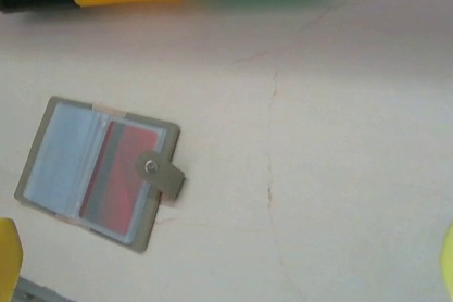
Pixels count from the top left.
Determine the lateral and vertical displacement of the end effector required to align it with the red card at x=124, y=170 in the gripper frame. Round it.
Go 9 centimeters to the left and 15 centimeters down.
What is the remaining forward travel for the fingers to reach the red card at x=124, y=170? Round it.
Approximately 22 centimeters.
